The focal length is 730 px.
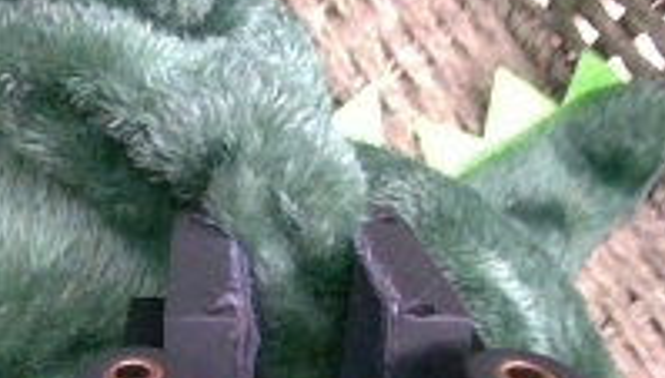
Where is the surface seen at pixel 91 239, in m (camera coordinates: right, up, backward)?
(-0.034, -0.007, -0.099)

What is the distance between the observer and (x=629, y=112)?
0.16m

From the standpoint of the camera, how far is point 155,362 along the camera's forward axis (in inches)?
2.76

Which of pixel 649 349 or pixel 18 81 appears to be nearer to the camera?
pixel 18 81

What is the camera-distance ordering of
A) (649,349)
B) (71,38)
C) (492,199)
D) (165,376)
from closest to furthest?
(165,376)
(71,38)
(492,199)
(649,349)

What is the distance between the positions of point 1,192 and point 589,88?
0.13 m

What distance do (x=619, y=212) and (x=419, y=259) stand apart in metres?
0.09

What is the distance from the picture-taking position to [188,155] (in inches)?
3.62

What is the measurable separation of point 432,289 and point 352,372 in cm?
1.6

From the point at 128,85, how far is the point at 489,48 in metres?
0.12

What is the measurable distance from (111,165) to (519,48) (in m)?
0.12

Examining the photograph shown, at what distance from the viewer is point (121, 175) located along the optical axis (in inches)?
3.77

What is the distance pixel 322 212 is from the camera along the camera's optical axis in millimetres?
94

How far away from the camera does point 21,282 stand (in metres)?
0.10

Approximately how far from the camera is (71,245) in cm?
9.9

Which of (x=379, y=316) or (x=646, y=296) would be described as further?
(x=646, y=296)

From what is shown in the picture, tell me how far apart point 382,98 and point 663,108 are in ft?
0.19

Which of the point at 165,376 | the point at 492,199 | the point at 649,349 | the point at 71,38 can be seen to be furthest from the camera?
the point at 649,349

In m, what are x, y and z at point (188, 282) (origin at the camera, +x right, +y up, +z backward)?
(-0.016, -0.011, -0.080)

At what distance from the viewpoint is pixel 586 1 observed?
0.17 metres

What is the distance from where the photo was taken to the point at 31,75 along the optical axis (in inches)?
3.57

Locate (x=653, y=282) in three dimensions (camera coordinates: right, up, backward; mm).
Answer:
(74, -22, -182)

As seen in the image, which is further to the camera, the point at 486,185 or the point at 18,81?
the point at 486,185
